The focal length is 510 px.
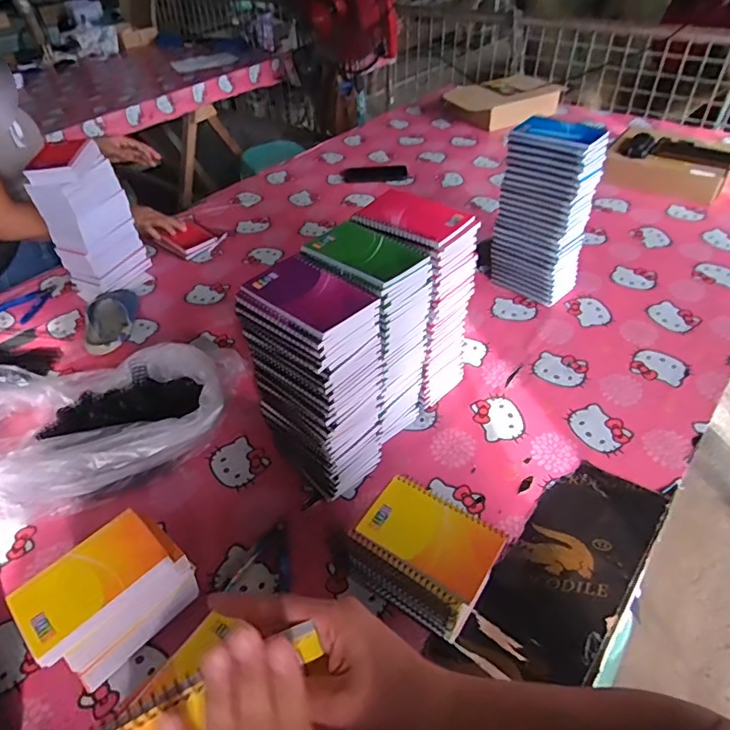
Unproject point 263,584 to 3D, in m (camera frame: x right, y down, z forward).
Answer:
(-0.120, 0.258, 0.603)

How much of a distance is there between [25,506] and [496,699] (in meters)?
0.615

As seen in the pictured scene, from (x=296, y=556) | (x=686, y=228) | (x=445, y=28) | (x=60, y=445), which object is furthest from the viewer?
(x=445, y=28)

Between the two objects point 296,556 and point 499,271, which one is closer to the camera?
point 296,556

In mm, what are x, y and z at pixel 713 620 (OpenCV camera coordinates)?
(977, 717, 1440)

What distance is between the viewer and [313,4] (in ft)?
6.319

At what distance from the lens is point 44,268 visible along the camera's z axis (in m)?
1.182

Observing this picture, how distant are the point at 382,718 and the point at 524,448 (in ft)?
1.646

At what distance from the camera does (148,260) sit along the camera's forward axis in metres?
1.127

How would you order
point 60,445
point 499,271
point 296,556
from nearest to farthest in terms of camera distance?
point 296,556 → point 60,445 → point 499,271

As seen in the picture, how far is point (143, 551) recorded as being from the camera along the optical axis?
52.2cm

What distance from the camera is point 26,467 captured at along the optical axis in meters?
0.643

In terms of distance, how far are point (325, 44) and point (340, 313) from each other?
203.0 cm

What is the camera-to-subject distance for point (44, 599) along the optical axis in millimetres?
488

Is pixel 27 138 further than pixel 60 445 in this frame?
Yes

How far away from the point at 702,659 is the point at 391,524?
1358 millimetres

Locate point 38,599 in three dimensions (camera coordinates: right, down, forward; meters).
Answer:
(-0.310, 0.223, 0.488)

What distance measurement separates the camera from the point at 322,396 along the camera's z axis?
1.793ft

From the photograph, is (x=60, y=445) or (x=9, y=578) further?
(x=60, y=445)

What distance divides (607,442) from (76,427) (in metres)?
0.761

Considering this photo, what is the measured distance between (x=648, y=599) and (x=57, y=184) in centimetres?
174.1

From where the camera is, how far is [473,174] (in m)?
1.417

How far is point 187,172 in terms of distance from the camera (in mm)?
2605
